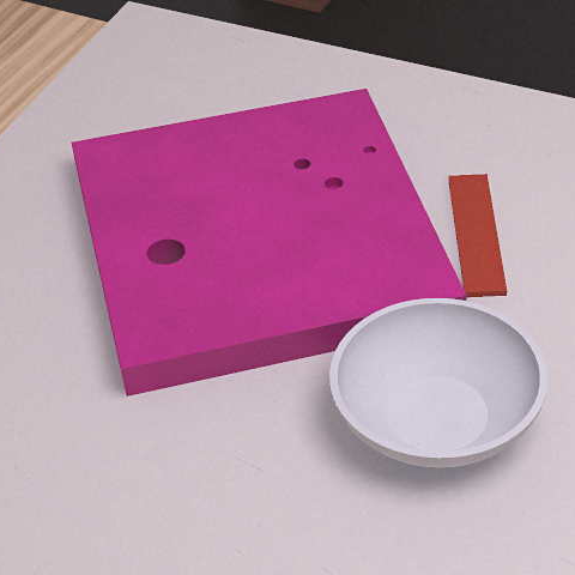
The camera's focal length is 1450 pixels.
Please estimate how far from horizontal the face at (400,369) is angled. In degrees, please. 36
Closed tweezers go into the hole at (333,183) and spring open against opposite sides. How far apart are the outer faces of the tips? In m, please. 0.010
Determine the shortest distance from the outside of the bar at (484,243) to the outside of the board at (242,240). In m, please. 0.005
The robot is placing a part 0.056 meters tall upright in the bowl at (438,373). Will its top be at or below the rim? no
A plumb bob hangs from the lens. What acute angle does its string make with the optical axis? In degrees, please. 47
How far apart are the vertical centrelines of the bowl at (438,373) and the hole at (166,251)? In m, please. 0.163
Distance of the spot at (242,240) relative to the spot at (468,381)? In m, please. 0.139
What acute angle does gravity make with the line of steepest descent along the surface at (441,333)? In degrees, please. 41
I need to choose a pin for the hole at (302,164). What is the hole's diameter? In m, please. 0.009
